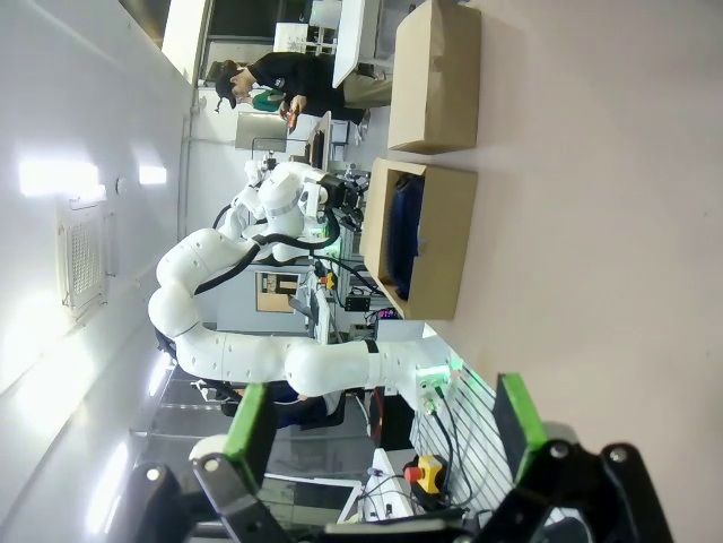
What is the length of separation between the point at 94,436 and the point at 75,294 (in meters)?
1.179

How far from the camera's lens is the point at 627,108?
0.294 meters

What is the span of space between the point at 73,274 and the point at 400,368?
2.633 m

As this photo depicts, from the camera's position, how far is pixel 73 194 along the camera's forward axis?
7.643ft

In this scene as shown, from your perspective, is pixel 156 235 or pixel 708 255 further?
pixel 156 235

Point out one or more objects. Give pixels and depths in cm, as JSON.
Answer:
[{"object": "open box", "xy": [424, 238], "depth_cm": 60.6}]

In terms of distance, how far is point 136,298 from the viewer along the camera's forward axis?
3699 millimetres

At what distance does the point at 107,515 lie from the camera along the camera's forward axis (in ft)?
7.950

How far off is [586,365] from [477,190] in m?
0.324

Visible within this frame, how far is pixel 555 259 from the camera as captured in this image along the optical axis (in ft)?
1.343

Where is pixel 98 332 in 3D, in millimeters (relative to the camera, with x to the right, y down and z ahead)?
(-2139, 434, 2807)

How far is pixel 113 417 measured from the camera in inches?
118.91

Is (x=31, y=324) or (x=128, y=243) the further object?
(x=128, y=243)

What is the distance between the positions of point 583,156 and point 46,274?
279.5 cm

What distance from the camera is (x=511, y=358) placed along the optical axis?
19.16 inches

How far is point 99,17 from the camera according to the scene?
2.169 meters

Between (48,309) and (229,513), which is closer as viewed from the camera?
(229,513)

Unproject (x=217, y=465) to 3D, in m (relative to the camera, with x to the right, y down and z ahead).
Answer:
(-0.040, 0.051, 0.099)
